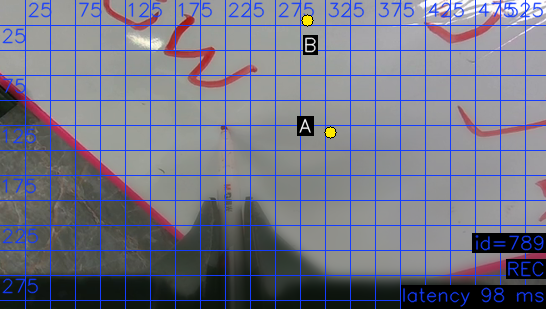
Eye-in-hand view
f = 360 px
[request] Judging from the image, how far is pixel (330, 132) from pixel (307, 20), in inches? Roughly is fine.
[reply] My estimate is 2 inches.
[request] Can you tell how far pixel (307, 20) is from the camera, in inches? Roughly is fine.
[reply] Looks like 6 inches.
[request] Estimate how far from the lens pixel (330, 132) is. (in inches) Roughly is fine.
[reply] Roughly 7 inches.
